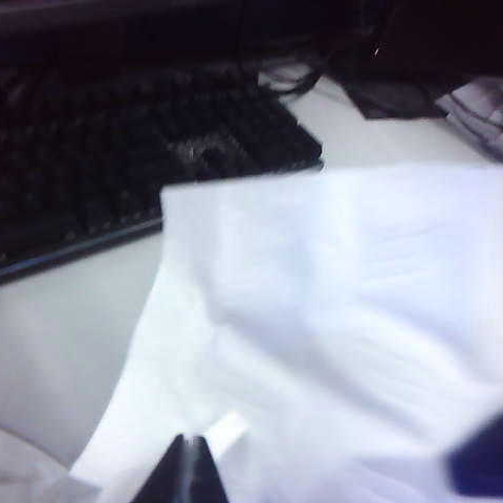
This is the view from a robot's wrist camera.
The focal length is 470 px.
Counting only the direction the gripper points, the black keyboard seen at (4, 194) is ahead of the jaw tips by 230mm.
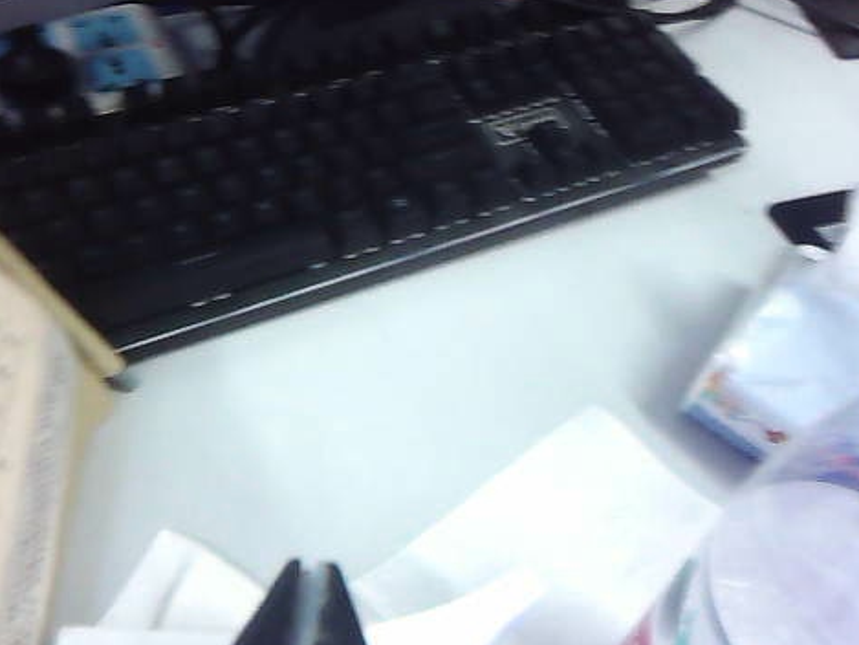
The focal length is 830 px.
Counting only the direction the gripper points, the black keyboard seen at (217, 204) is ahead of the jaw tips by 271mm.
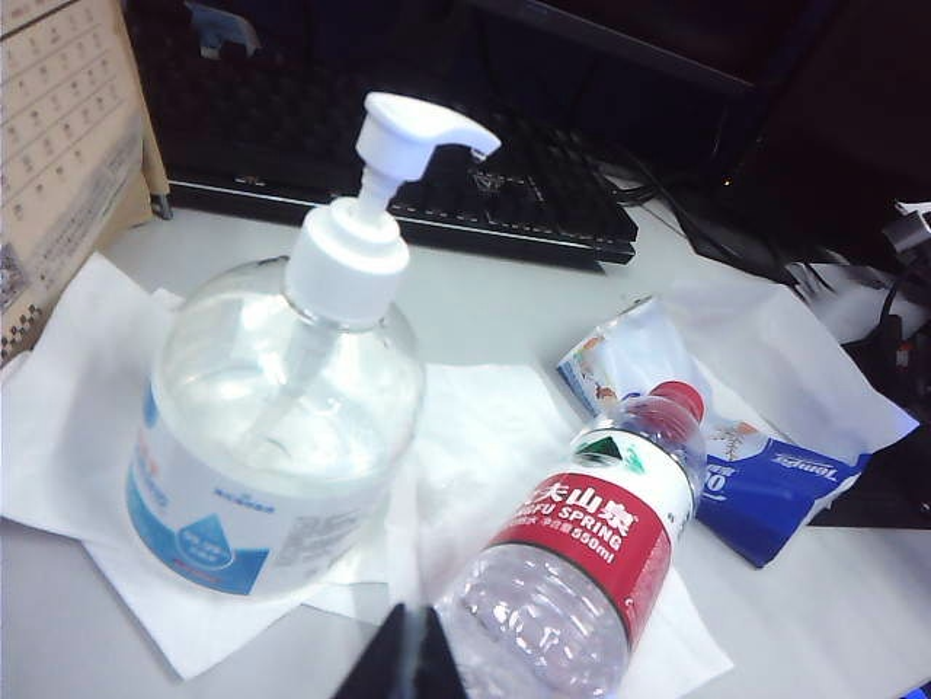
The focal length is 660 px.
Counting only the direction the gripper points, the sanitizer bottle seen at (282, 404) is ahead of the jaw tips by 87mm.
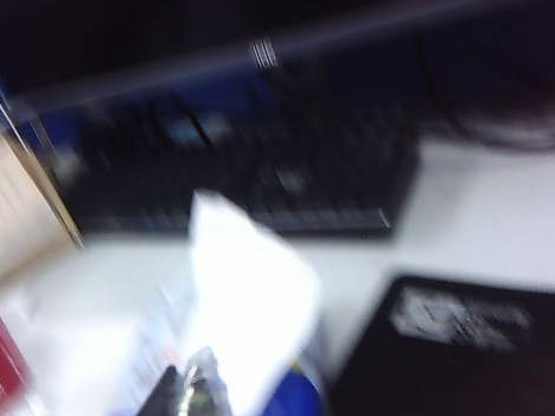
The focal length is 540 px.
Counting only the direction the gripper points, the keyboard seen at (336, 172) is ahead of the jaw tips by 320mm.
